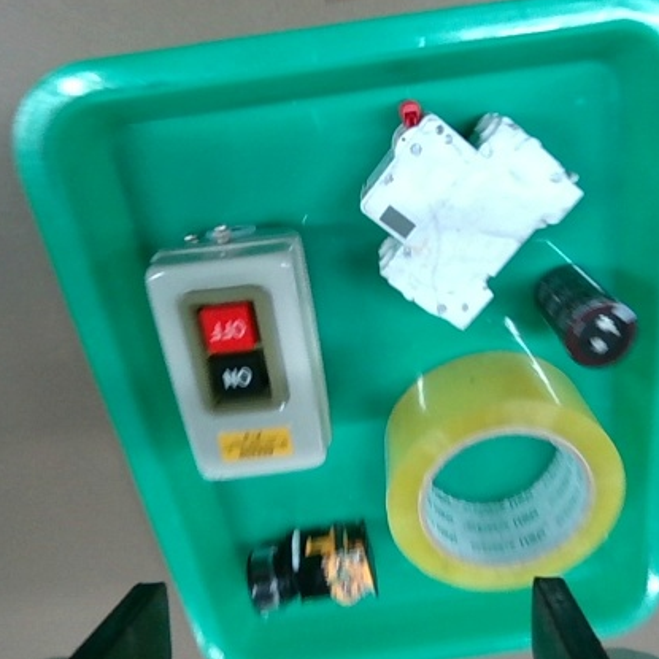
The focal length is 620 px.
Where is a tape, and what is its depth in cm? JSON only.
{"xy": [494, 543], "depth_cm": 31.9}
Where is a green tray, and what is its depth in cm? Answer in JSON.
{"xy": [145, 150], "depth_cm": 25.7}
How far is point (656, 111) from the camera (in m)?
0.241
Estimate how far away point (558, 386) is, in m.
0.290
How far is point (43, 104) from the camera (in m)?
0.221
